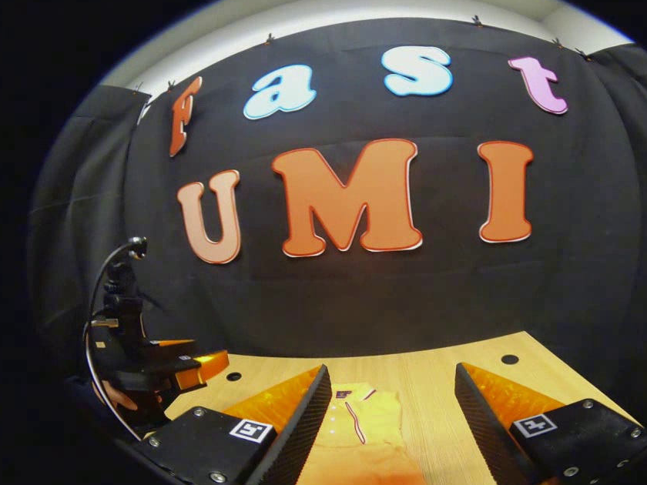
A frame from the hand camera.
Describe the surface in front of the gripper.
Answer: A light wood-look tabletop
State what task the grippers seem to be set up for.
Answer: Handling or folding a garment
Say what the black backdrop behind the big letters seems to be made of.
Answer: Fabric
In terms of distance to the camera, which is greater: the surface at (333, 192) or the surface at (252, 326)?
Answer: the surface at (252, 326)
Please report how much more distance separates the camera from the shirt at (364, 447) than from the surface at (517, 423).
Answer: ~226mm
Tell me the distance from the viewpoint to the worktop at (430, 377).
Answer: ~449mm
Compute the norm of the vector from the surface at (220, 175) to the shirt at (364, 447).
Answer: ~774mm
